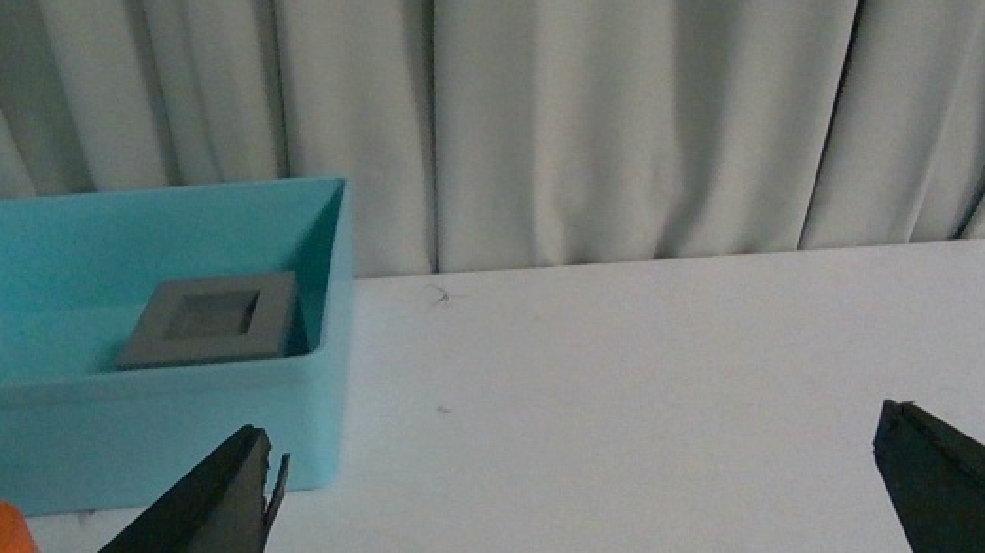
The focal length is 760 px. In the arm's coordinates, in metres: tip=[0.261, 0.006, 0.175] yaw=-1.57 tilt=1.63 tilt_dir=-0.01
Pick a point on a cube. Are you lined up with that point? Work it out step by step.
Cube: pixel (213, 321)
Where the gripper would land, going straight down: below the picture
Error right in the picture ≈ -0.175 m
Error up in the picture ≈ 0.310 m
Picture right, in the arm's axes = (cos(yaw), sin(yaw)) = (cos(-1.57), sin(-1.57)) = (0.001, -1.000)
Picture up, in the arm's axes = (-sin(yaw), cos(yaw)) = (1.000, 0.001)
Move = error right × picture right + error up × picture up = -0.175 × (0.001, -1.000) + 0.310 × (1.000, 0.001) = (0.310, 0.175) m
New position = tip + move = (0.261, 0.006) + (0.310, 0.175) = (0.571, 0.181) m
Distance to move = √(0.310² + 0.175²) = 0.356 m
Lined up (within 0.02 m)? 0.356 ≥ 0.02, so no
